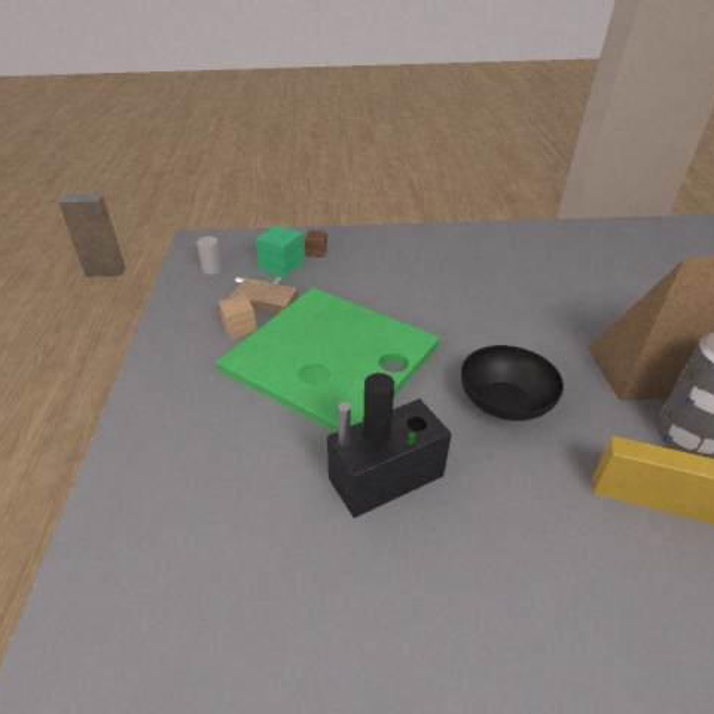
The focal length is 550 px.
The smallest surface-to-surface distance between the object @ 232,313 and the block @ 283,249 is 11.0 cm.
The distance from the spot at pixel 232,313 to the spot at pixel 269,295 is 8.4 cm.
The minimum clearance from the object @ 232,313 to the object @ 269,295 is 1.7 cm.
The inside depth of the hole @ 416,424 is 1.4 cm.
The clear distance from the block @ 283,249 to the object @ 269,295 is 4.5 cm.
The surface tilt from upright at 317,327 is 90°.
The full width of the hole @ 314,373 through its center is 3.8 cm.
